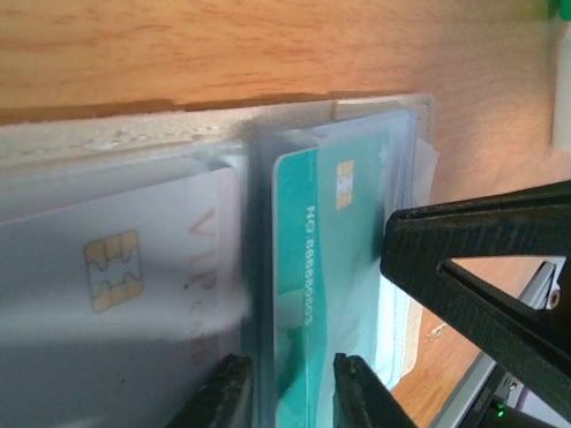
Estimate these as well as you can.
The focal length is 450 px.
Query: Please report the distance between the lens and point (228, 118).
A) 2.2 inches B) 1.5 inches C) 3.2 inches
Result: C
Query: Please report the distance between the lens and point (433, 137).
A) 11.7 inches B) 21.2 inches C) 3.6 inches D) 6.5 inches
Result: D
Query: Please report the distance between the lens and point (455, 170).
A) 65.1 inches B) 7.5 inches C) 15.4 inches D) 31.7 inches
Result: B
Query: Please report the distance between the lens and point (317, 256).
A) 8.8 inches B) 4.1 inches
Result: B
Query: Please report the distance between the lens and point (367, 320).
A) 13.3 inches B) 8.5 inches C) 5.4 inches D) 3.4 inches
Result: C
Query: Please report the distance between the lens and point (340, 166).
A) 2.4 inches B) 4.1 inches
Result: B
